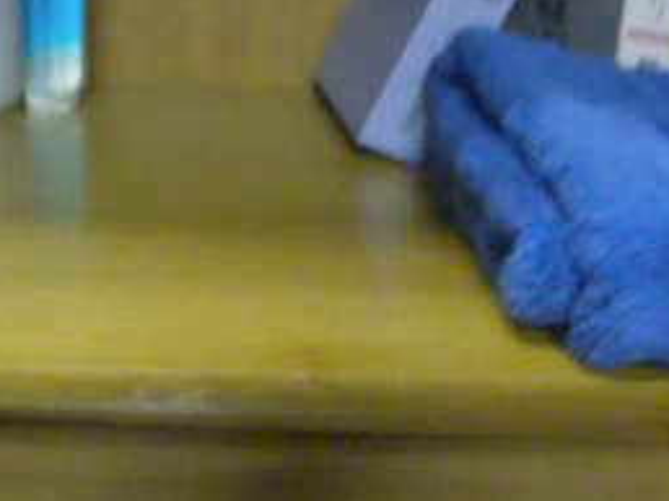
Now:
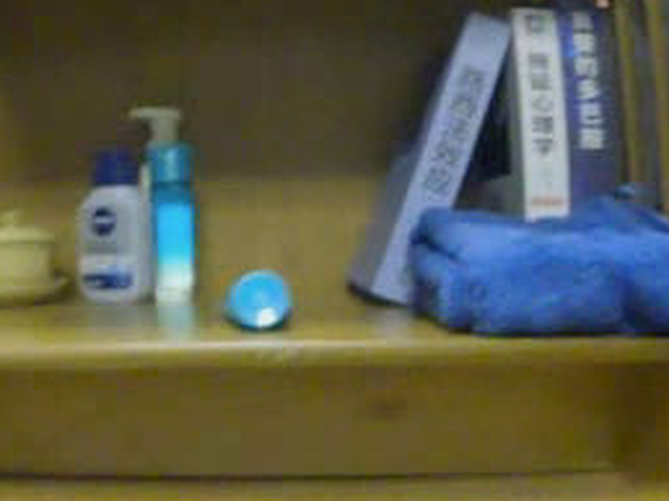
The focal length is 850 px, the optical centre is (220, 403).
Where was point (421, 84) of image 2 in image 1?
out of view
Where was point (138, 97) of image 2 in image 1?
out of view
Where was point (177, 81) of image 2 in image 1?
out of view
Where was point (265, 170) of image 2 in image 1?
out of view
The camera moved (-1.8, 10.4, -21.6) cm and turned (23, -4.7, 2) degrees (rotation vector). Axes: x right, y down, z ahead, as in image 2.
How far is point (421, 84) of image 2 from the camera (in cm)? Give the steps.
In image 1: out of view, so can't triangulate
Depth by eye ~ 70.0 cm
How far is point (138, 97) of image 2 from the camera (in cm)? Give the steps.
In image 1: out of view, so can't triangulate
Depth by eye ~ 71.1 cm
